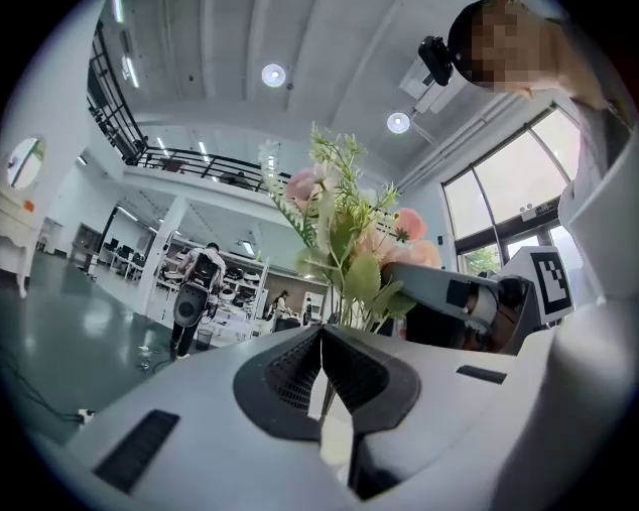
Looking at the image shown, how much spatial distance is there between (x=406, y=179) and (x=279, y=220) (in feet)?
12.170

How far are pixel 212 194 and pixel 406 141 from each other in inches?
211.38

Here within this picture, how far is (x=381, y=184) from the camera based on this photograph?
14.397ft

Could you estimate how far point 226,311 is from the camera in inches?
115.13

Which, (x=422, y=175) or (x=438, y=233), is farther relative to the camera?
(x=422, y=175)

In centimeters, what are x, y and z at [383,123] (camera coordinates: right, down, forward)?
(186.4, -385.2, 338.2)

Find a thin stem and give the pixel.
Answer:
(326, 386)

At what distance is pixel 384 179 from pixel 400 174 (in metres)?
0.863

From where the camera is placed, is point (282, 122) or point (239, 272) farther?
point (282, 122)

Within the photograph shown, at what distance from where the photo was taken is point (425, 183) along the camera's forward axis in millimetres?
3524

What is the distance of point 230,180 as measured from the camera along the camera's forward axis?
3.119 meters

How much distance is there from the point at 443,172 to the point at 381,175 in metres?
1.929

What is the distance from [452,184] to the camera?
3.009 m

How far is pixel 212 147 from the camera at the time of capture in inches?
179.68

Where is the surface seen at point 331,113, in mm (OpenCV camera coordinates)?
(345, -4321, 3587)

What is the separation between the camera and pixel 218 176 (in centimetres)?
287.4

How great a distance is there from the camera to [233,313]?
9.732 feet

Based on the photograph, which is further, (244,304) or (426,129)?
(426,129)
